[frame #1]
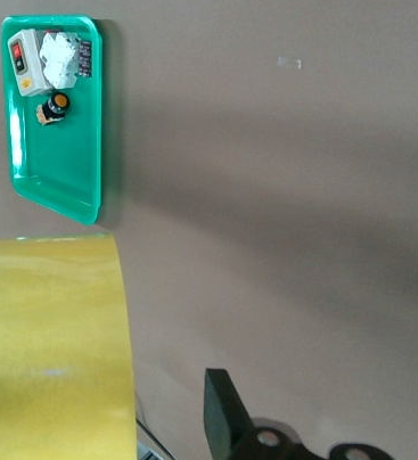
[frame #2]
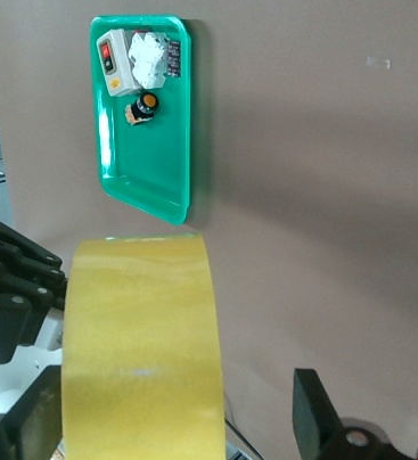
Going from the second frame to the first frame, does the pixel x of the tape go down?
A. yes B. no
A

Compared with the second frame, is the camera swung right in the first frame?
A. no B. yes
B

